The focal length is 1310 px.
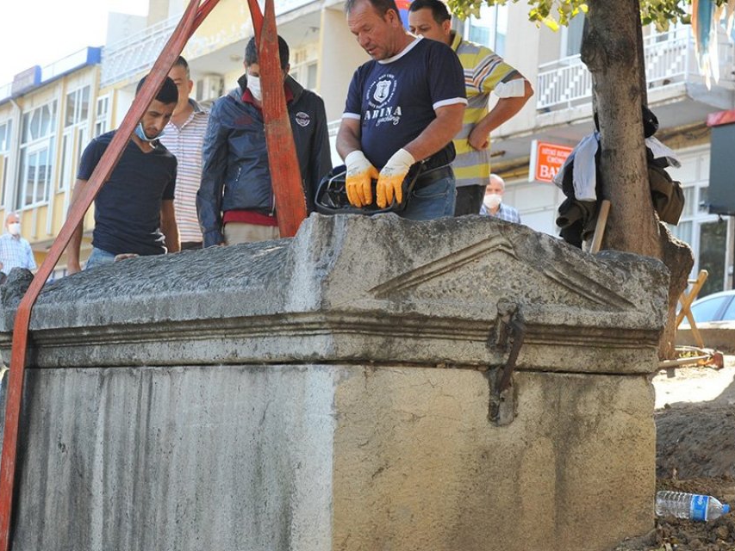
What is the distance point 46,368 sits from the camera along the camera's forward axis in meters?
4.20

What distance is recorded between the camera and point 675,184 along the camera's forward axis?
7084 millimetres

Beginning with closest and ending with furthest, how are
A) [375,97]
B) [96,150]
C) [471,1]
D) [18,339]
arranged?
[18,339], [375,97], [96,150], [471,1]

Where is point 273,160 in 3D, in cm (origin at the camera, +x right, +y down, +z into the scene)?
(-32, -39, 446)

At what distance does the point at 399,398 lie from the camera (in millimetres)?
3054

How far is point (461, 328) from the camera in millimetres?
3139

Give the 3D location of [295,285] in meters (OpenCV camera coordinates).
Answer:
(-0.17, 0.02, 2.99)

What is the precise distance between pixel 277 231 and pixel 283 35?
20141 mm

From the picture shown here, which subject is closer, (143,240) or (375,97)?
(375,97)

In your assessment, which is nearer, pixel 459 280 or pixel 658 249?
pixel 459 280

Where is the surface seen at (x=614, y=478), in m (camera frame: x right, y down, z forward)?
(0.65, 0.54, 3.49)

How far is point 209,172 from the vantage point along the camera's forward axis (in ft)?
19.9

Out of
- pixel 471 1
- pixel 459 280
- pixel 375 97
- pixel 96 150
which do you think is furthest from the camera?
pixel 471 1

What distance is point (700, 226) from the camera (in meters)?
20.5

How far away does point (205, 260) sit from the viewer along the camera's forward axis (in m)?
3.68

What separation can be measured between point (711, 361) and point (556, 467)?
6.12 meters

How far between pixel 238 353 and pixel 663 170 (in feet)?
14.1

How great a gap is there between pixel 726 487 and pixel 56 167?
3136 centimetres

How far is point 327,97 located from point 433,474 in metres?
21.5

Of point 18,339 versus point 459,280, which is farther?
point 18,339

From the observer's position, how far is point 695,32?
27.2ft

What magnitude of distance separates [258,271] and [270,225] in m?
2.79

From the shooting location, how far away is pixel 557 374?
11.1 feet
